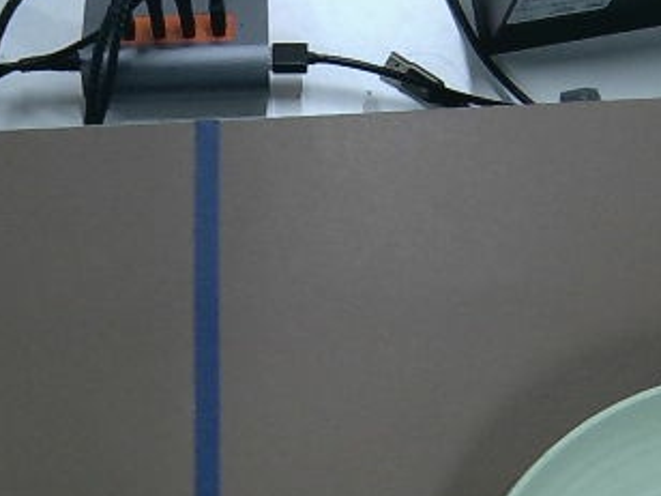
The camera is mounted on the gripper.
Q1. Estimate depth: the surface at column 486, row 166. No need to be exact.
A1. About 16 inches.

Q2. The surface at column 69, row 250 is how far from the camera? No need to be exact.
A2. About 16 inches.

Q3. is the surface at column 140, row 241 closer than 20 inches to the camera
Yes or no?
A3. Yes.

Q4. camera to the surface at column 526, row 112 distance pls
No need to be exact.
A4. About 17 inches.

Q5. How far is the surface at column 449, row 7 from me, looking through this camera? No need to be exact.
A5. About 21 inches.

